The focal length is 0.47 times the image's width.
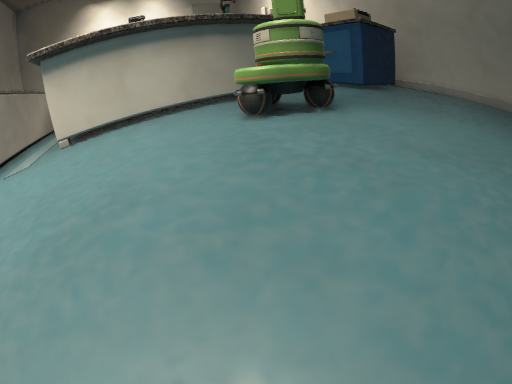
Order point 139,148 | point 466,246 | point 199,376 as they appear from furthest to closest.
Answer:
point 139,148, point 466,246, point 199,376

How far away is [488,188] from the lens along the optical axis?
0.384 m

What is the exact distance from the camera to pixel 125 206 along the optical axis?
48.4cm

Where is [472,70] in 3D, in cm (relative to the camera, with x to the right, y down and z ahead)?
(281.8, -158.1, 193.1)

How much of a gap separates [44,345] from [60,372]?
2.20 inches

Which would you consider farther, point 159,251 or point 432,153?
point 432,153

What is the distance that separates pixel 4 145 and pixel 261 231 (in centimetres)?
289.7

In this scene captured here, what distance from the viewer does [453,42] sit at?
1.985 metres

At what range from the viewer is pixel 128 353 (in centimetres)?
19.2

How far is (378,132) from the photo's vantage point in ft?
2.622

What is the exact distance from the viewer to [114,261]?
0.326 meters

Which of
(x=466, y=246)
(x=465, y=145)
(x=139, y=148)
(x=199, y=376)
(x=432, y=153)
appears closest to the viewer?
(x=199, y=376)

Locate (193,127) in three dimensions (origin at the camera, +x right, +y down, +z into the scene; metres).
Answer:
(-0.311, -0.321, 1.141)

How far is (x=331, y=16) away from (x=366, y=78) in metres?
1.139

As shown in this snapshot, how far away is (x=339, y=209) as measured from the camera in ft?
1.305

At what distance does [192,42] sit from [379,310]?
2018 millimetres

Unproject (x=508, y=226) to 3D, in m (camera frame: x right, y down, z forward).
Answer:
(0.471, 0.064, 0.267)

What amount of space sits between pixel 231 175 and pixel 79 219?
38.3 cm

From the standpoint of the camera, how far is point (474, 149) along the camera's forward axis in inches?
23.77

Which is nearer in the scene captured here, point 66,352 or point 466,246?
point 66,352

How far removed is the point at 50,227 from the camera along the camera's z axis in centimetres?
42.7

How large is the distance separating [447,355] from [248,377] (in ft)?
0.653

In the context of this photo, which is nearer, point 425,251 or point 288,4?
point 425,251
